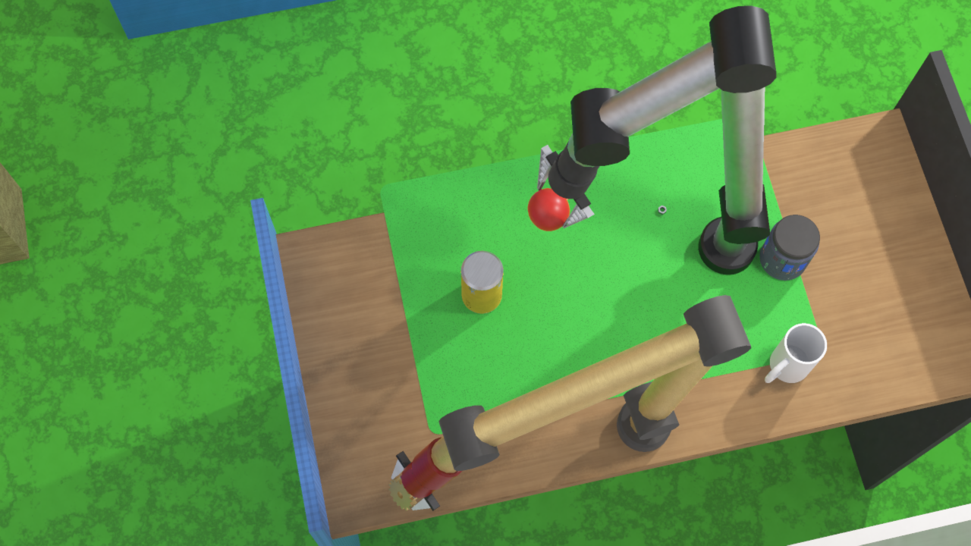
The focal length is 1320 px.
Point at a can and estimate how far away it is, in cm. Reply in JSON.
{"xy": [482, 281], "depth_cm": 204.7}
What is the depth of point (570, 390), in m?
1.721
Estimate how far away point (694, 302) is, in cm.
216.7
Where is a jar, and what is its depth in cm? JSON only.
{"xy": [790, 247], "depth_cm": 208.7}
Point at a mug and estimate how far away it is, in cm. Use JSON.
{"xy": [802, 348], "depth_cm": 213.0}
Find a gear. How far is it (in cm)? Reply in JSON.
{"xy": [401, 494], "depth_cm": 197.8}
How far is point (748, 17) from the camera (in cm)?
155.0
